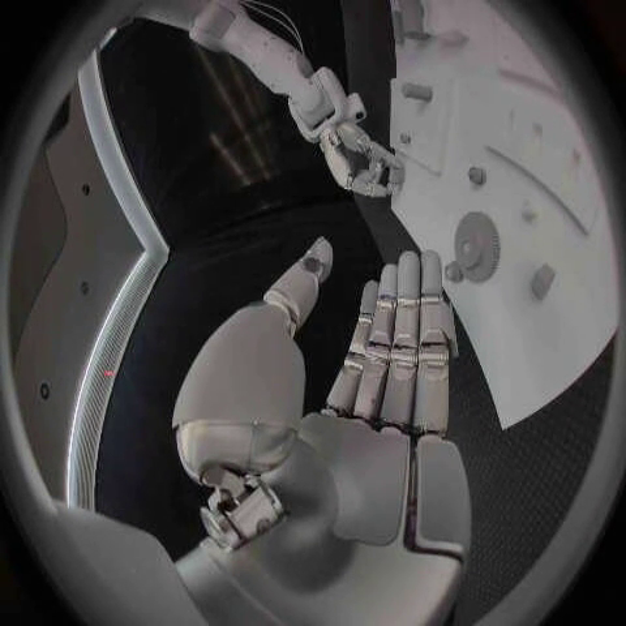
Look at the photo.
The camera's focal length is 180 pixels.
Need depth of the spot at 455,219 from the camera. Approx. 6.8 inches.
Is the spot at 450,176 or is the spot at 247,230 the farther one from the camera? The spot at 247,230.
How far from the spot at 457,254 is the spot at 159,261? Approx. 79.4 inches.
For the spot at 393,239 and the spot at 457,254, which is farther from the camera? The spot at 393,239.
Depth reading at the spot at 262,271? Approx. 44.8 inches.
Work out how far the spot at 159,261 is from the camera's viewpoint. Approx. 50.3 inches.
